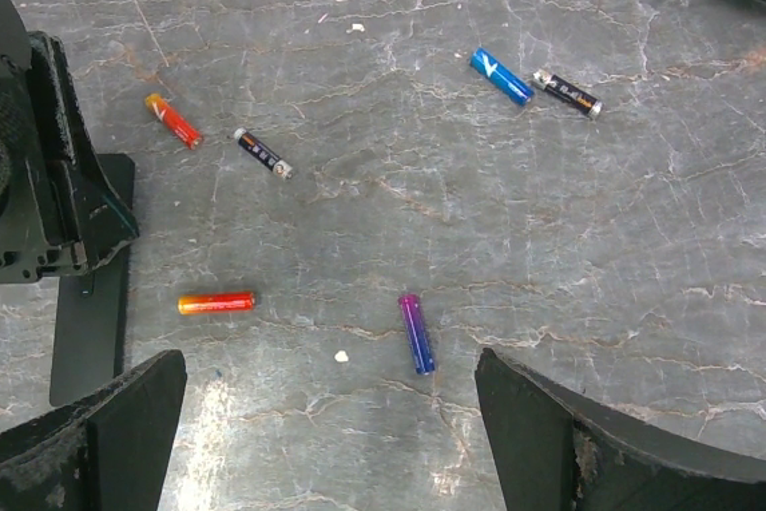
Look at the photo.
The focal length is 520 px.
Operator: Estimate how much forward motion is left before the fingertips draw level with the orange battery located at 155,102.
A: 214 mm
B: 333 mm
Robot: A: 214 mm
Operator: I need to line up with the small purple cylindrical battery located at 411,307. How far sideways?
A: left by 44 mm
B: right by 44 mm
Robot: B: right by 44 mm
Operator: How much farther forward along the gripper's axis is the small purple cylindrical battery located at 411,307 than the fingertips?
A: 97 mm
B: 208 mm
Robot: A: 97 mm
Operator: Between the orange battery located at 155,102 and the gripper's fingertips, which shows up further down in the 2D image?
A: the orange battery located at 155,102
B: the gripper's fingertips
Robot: B: the gripper's fingertips
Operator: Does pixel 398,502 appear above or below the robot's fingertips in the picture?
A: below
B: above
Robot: A: below
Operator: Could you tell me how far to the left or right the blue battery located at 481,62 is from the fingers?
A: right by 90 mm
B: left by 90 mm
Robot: A: right by 90 mm
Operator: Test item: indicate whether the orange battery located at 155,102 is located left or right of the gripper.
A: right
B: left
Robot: B: left
